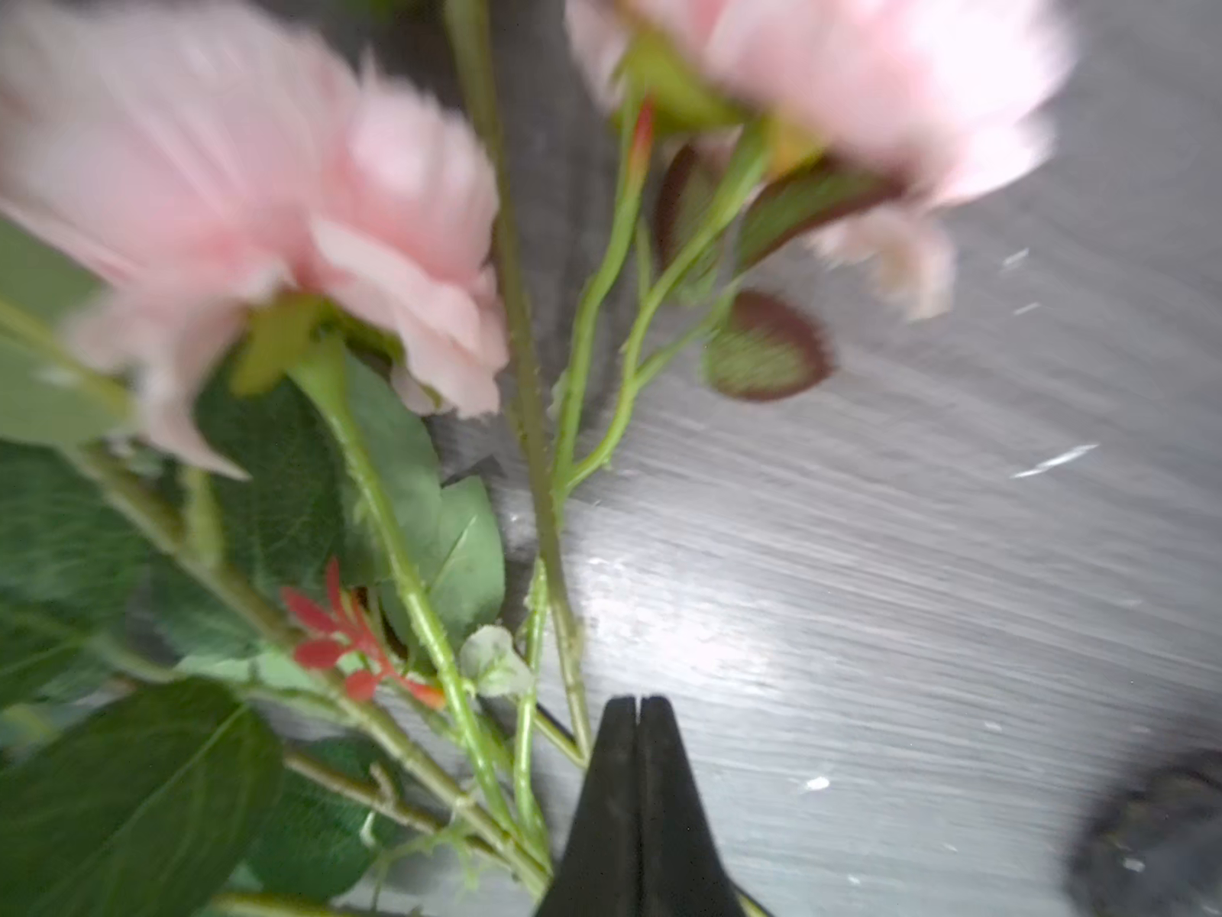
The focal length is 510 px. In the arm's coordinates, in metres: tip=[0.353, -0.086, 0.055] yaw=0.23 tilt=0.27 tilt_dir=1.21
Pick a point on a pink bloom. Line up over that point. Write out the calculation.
Pink bloom: at (179, 138)
Going straight down, the gripper lands at: (602, 603)
Gap right in the image ≈ -0.049 m
Gap up in the image ≈ 0.088 m
Image right, in the arm's axes = (cos(yaw), sin(yaw)) = (cos(0.23), sin(0.23)) = (0.974, 0.228)
Image up, in the arm's axes = (-sin(yaw), cos(yaw)) = (-0.228, 0.974)
Move = gap right * image right + gap up * image up = -0.049 * (0.974, 0.228) + 0.088 * (-0.228, 0.974) = (-0.068, 0.075) m
Target = tip + move = (0.353, -0.086) + (-0.068, 0.075) = (0.285, -0.011) m
Distance to move = sqrt((-0.068)^2 + 0.075^2) = 0.101 m
Lined up already (within 0.02 m)? 0.101 >= 0.02, so no
